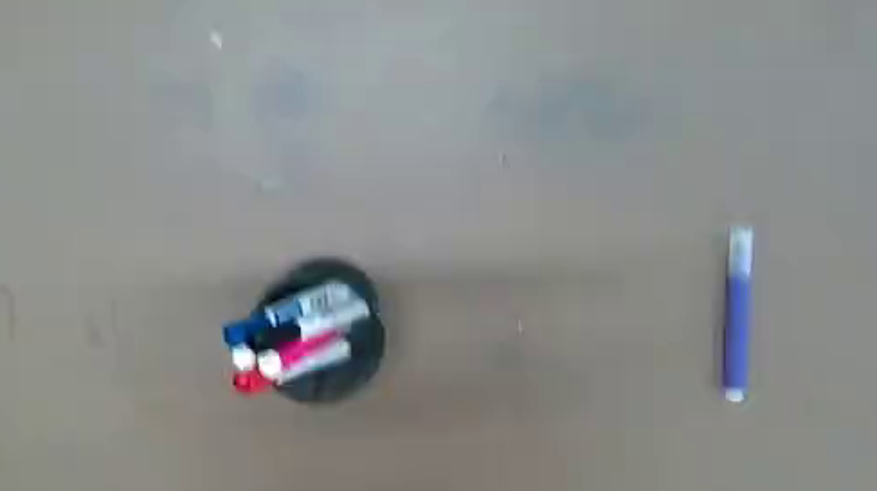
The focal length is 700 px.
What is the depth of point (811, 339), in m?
0.54
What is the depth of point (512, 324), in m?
0.55
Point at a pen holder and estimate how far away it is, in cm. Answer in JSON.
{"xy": [323, 339], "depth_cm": 47.9}
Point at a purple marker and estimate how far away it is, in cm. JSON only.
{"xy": [737, 313], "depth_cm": 53.3}
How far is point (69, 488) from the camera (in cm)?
60.4
